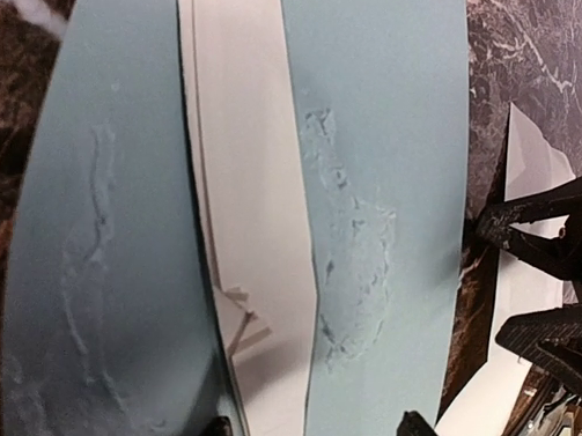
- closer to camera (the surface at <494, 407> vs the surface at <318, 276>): the surface at <318, 276>
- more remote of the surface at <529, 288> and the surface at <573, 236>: the surface at <529, 288>
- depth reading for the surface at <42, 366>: 6.6 centimeters
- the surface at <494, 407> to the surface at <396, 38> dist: 26.6 centimeters
